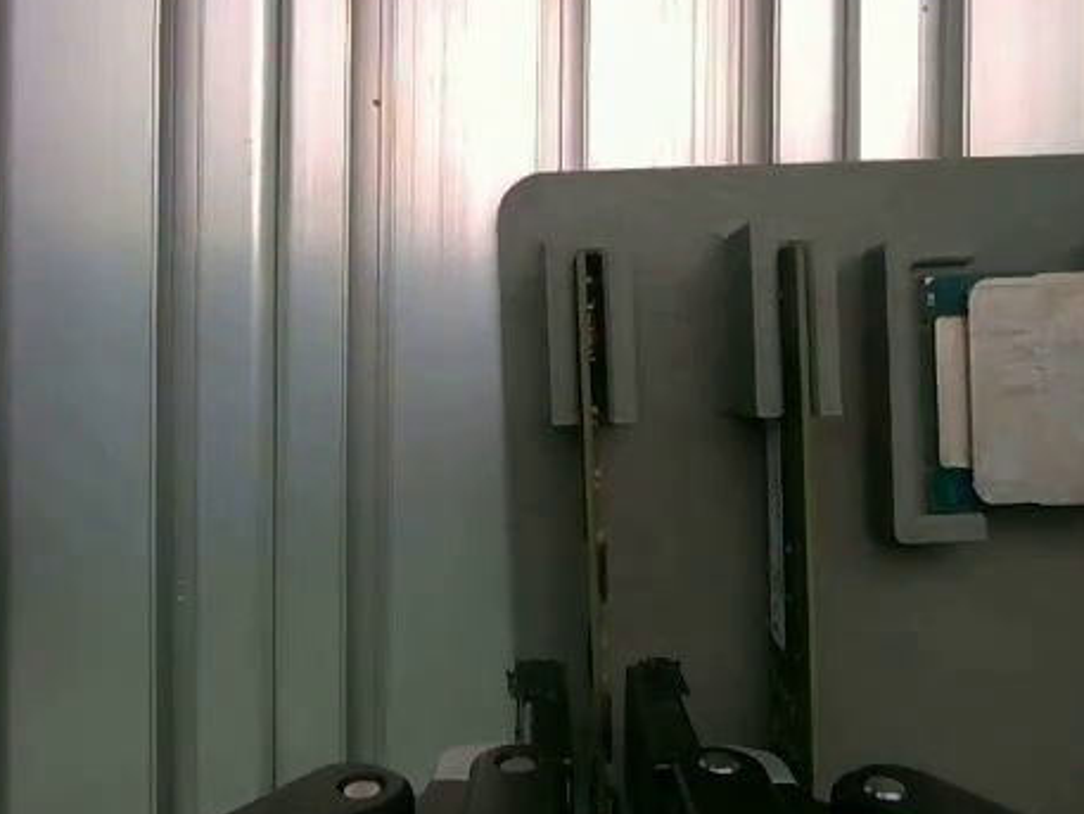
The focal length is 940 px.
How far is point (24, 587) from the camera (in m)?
0.20
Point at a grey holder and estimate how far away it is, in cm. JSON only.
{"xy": [693, 511], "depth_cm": 18.7}
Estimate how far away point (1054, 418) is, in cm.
17.4
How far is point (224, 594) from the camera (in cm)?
19.6
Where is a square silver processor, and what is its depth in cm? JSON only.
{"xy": [1070, 390], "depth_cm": 17.4}
